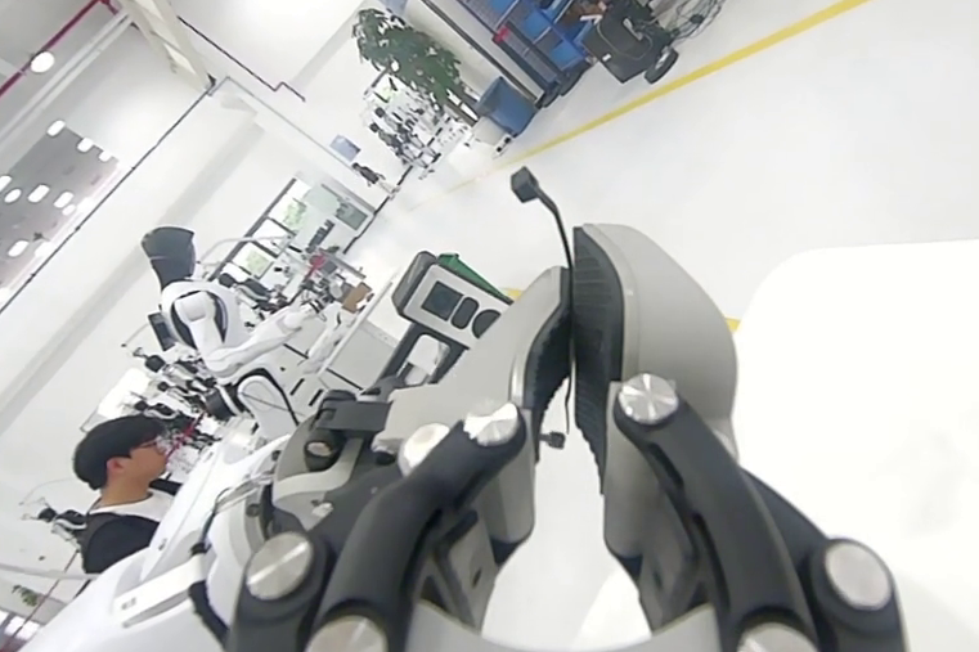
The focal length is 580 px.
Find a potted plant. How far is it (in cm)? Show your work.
Location: (400, 53)
Opposite edges: (353, 25), (467, 91)
Span in the image = √((467 - 353)² + (91 - 25)²) = 132 px
Actual span ≈ 120.0 cm
Depth = focal length × actual span / span in the image = 580 × 120.0 / 132 = 527.3 cm
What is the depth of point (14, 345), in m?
5.46
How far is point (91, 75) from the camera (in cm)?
587.7
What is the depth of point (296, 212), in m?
6.08
